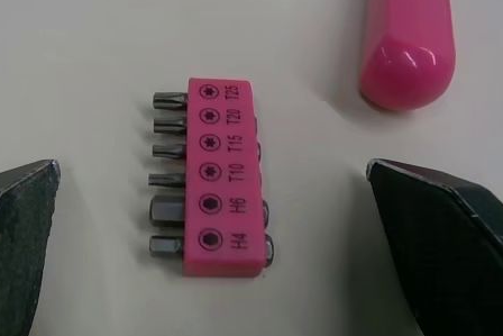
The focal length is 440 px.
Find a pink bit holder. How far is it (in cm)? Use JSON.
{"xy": [223, 181], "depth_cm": 9.2}
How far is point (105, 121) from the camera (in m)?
0.108
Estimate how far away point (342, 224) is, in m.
0.097
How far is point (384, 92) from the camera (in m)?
0.106
